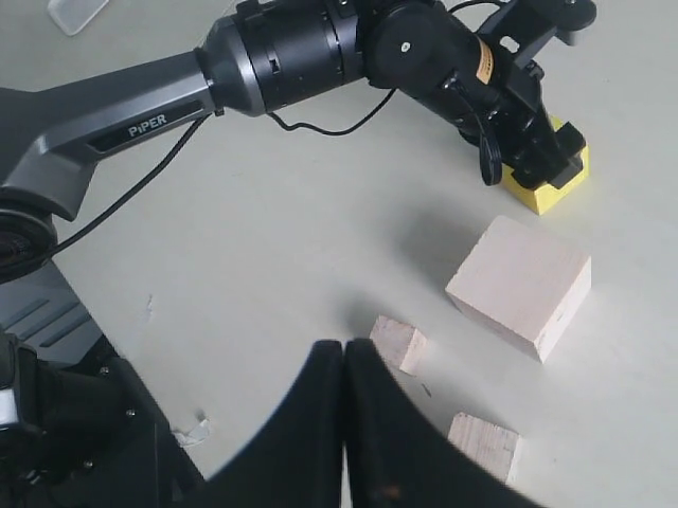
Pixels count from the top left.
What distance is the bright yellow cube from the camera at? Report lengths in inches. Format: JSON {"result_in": 18.8}
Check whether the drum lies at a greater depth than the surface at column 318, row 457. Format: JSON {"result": null}
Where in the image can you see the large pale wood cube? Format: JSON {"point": [518, 285]}
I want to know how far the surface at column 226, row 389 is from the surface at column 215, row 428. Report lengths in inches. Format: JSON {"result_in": 1.6}
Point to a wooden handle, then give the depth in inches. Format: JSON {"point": null, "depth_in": null}
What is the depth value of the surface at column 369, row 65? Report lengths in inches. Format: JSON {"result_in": 13.4}
